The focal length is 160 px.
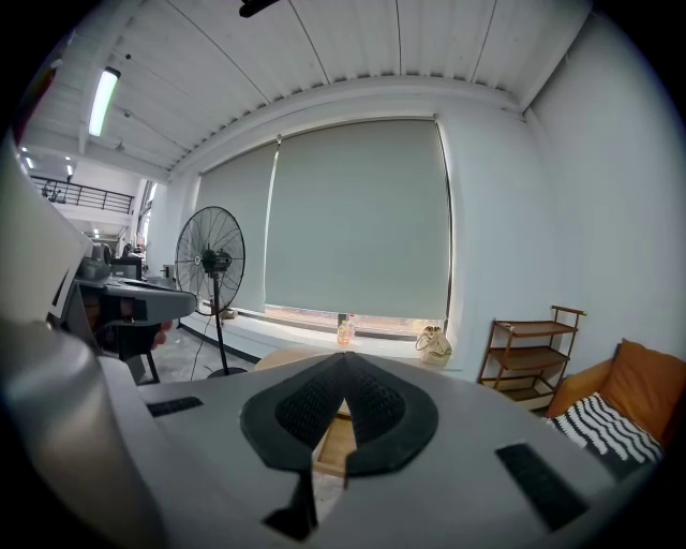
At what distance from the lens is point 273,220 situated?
5.113 ft

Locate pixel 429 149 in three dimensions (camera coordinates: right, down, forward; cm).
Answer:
(77.6, -114.8, 118.0)

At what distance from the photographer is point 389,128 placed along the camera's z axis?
1255mm

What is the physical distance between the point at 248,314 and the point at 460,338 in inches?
86.37

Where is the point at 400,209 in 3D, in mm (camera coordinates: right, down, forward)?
(461, -538, 1268)

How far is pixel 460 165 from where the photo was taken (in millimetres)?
961

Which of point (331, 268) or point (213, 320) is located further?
point (213, 320)

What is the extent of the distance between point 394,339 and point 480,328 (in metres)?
0.72

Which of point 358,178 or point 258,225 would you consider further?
point 258,225

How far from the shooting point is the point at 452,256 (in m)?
1.18

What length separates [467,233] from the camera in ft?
3.20

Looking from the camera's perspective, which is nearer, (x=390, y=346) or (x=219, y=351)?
(x=390, y=346)

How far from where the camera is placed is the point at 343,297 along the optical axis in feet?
4.59

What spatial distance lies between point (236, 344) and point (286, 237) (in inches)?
51.55

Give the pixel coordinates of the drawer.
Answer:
[333,445]

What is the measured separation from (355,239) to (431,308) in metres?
0.86

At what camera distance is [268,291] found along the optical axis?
5.210 feet

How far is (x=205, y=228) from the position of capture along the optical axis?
0.94 meters
